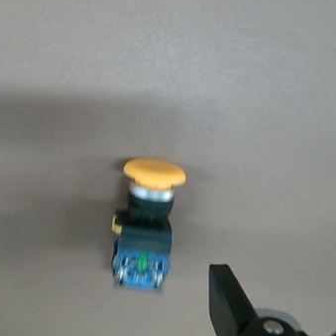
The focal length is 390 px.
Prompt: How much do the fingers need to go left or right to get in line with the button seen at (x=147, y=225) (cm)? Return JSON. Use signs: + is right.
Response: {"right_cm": 2.8}

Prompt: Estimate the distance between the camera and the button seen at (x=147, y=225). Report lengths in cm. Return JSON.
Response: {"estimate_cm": 23.9}

